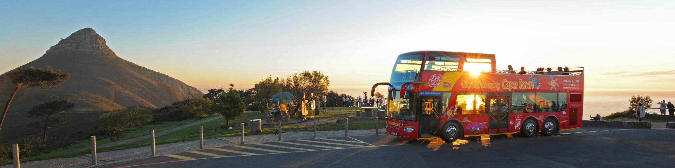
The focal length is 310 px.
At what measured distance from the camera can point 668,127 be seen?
18656 millimetres

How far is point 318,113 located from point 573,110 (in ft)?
64.0

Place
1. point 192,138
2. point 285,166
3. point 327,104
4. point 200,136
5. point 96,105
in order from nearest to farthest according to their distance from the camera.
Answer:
1. point 285,166
2. point 200,136
3. point 192,138
4. point 327,104
5. point 96,105

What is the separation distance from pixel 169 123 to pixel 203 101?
7389mm

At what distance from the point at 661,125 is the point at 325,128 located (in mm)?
21507

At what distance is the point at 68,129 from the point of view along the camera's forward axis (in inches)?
1770

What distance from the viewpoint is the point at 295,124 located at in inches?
867

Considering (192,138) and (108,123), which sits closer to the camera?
(192,138)

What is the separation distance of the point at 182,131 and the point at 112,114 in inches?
259

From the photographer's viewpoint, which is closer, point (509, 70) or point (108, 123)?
point (509, 70)

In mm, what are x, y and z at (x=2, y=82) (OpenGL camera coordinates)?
(-27340, 110, -25516)

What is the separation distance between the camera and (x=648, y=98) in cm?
3672

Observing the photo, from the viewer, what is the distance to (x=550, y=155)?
33.7 ft

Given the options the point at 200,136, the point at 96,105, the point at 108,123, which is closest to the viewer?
the point at 200,136

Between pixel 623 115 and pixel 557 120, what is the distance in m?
21.1

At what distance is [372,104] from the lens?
41.9 metres

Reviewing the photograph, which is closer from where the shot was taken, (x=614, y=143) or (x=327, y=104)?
(x=614, y=143)

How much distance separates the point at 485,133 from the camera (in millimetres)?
13320

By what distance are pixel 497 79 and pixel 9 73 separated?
107ft

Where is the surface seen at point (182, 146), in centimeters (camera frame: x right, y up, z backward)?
(-606, -246, -1217)

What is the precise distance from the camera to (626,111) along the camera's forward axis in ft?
103

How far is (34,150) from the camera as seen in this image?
20875 millimetres

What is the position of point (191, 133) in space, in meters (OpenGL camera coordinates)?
(-9.36, -3.20, -19.98)
